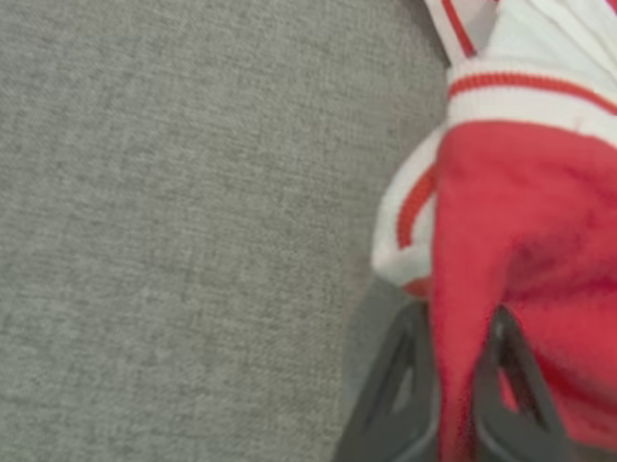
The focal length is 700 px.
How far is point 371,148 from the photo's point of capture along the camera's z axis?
161 millimetres

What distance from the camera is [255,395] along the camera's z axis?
128 mm

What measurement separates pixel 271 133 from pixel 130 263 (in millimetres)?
43

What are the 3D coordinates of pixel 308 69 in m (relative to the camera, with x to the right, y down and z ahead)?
(0.001, -0.038, 0.171)

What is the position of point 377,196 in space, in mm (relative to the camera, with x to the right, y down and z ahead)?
(15, -8, 154)

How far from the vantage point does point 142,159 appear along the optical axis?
0.15m

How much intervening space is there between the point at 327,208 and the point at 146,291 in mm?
40

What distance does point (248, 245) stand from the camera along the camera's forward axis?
0.469ft

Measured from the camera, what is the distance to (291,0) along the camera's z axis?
182mm

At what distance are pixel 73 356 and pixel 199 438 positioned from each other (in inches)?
1.01

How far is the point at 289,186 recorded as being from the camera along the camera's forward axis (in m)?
0.15

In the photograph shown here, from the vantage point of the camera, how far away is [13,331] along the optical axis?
0.419 feet

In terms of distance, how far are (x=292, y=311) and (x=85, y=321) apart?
37mm

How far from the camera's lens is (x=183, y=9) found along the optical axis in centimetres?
17.4

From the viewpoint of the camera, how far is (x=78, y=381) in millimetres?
125

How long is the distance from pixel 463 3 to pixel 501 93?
83 millimetres

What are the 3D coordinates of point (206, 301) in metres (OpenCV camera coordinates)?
(-0.019, 0.013, 0.136)
